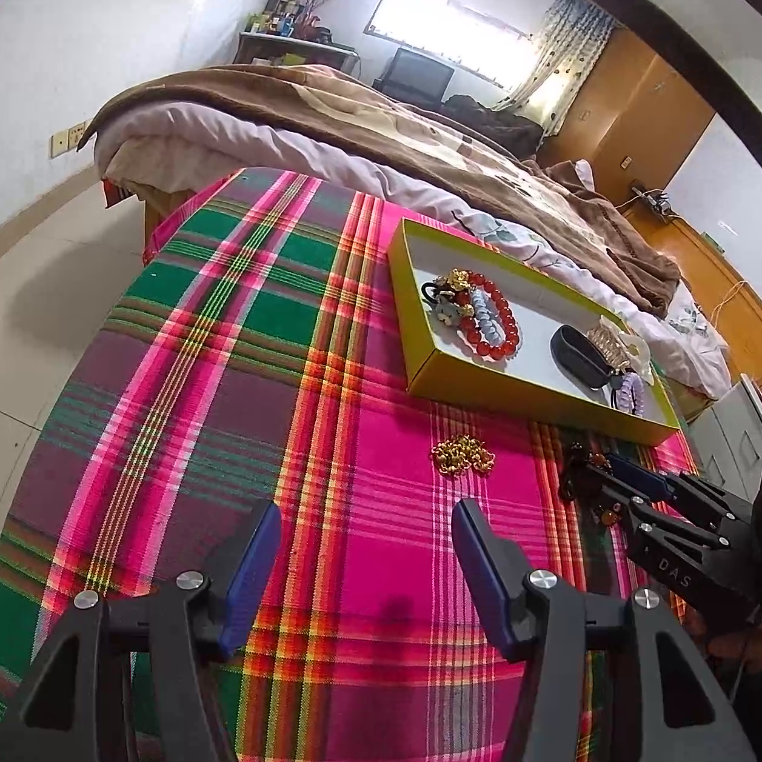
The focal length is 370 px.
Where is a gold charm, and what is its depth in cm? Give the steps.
Location: (459, 454)
Endpoints: (462, 434), (462, 473)
Size in pixels = 473 - 434 = 39 px
True size ≈ 2.1 cm
Distance = focal length · true size / size in pixels = 370 · 2.1 / 39 = 19.9 cm
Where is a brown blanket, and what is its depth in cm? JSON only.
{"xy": [317, 103], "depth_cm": 65.0}
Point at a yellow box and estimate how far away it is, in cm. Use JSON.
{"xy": [526, 385], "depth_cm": 19.2}
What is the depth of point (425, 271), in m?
0.28
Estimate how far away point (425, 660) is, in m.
0.12
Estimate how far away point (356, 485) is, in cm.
15.7
